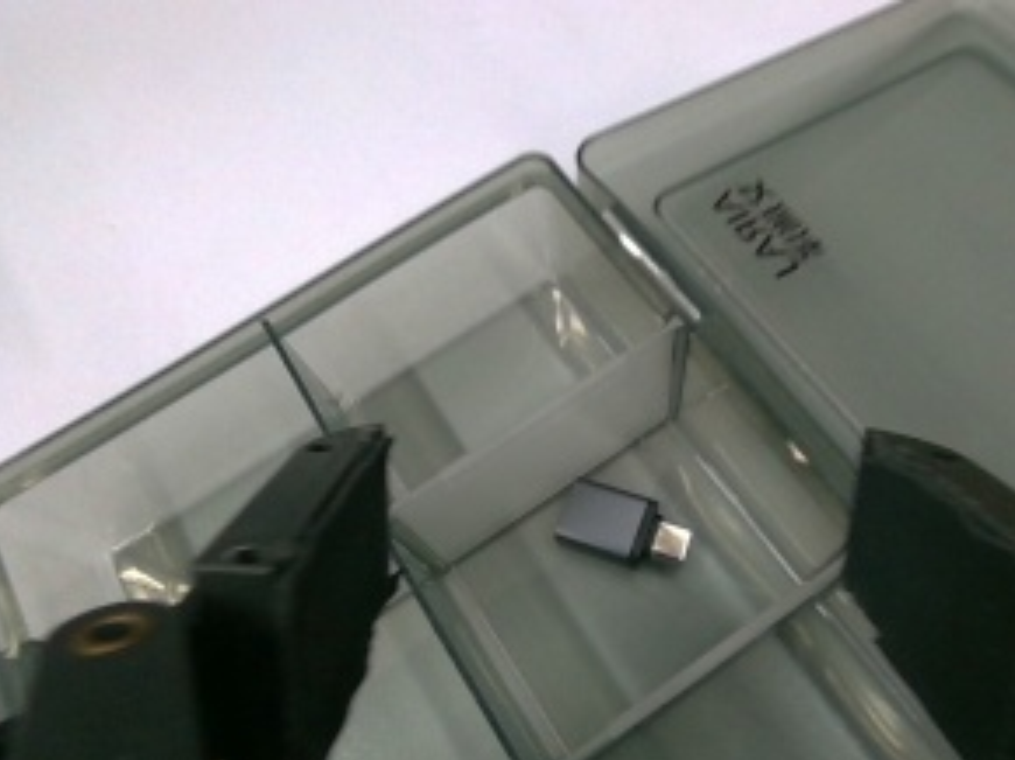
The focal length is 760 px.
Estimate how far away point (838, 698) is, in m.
0.145
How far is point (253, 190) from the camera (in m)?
0.213
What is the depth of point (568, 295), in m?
0.186
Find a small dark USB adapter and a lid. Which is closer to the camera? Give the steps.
Small dark USB adapter: pixel (610, 523), depth ≈ 15.7 cm
Lid: pixel (957, 211), depth ≈ 18.0 cm
Compare the depths: 15.7 < 18.0
Closer: small dark USB adapter
